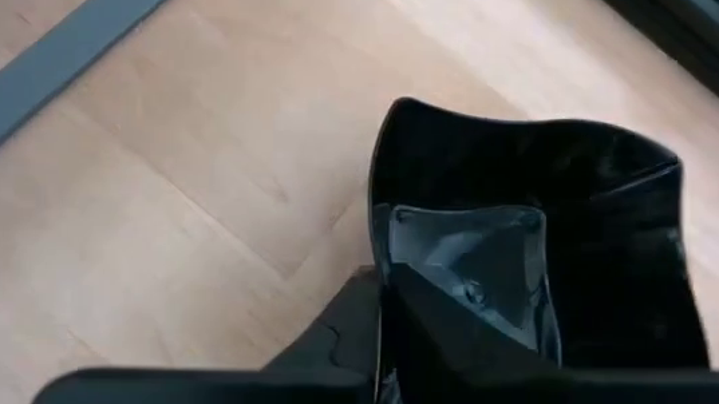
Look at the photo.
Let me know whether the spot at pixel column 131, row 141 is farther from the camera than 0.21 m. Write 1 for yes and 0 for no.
0
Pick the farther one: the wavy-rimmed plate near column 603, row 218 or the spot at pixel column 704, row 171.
Probably the spot at pixel column 704, row 171.
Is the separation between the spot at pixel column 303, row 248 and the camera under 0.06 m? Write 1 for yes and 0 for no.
0
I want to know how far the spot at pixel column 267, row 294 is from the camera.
I'd say 0.13 m.
